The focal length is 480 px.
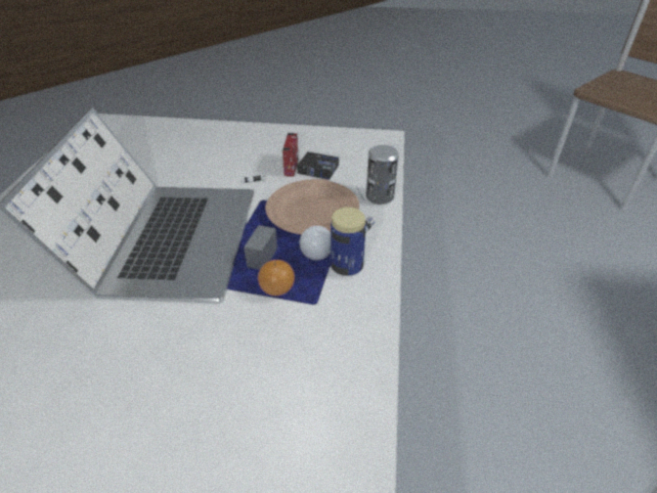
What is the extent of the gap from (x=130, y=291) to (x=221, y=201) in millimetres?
304

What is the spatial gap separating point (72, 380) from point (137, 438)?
0.160 meters

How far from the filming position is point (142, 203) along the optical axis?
1063 mm

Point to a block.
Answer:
[260, 246]

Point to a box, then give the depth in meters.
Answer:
[290,155], 1.141 meters

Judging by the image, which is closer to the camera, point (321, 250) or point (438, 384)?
point (321, 250)

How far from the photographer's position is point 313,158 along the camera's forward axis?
1.195 metres

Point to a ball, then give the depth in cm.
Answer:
(316, 243), 90.8 cm

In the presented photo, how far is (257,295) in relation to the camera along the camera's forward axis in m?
0.881

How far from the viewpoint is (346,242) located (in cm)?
85.5

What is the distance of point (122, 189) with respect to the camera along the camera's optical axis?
101.8 centimetres

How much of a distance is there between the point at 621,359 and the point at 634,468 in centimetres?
39.2

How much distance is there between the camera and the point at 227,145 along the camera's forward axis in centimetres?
130.2

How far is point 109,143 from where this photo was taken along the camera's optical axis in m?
1.021

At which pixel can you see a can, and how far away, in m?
(381, 174), 1.035 m

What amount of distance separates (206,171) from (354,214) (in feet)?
1.660

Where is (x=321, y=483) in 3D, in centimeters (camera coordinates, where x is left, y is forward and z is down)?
(1.0, 62.9, 31.0)

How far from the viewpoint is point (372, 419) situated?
69.8 centimetres

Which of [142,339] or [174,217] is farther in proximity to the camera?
[174,217]

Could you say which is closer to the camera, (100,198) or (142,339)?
(142,339)

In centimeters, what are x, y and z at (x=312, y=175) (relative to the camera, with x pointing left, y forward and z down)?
(4.0, 117.9, -17.5)
